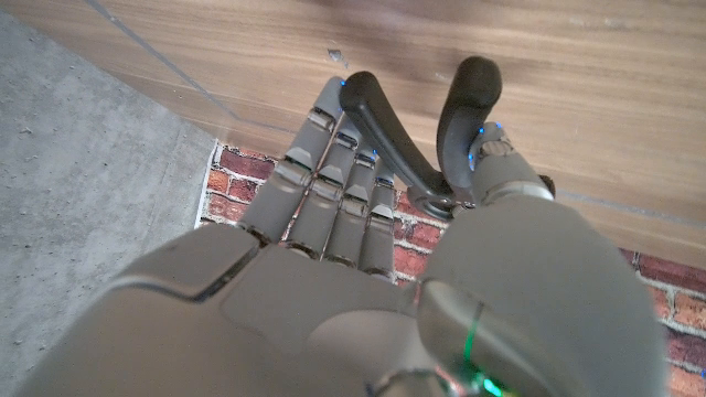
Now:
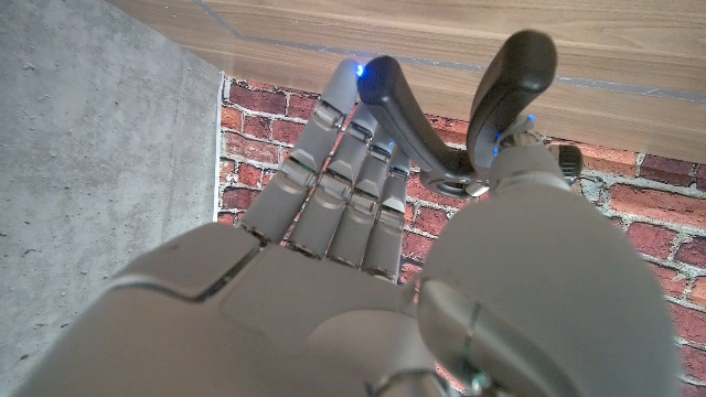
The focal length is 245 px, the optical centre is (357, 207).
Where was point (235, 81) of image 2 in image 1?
[227, 147]
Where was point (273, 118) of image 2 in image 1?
[259, 183]
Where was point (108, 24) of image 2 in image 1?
[115, 98]
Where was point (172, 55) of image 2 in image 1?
[171, 124]
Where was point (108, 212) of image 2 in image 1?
[67, 272]
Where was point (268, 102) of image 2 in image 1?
[257, 168]
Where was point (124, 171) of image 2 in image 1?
[95, 229]
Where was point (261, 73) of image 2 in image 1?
[254, 144]
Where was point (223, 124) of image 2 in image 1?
[209, 185]
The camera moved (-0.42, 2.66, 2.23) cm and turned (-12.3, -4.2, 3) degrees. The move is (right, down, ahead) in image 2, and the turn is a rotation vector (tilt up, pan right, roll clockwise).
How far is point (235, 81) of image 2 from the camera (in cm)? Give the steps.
Match in image 1: (227, 147)
Lens distortion: small, but non-square pixels can throw off triangulation
Depth ≈ 70.8 cm
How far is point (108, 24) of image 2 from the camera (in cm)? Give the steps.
Match in image 1: (115, 98)
Lens distortion: small, but non-square pixels can throw off triangulation
Depth ≈ 42.3 cm
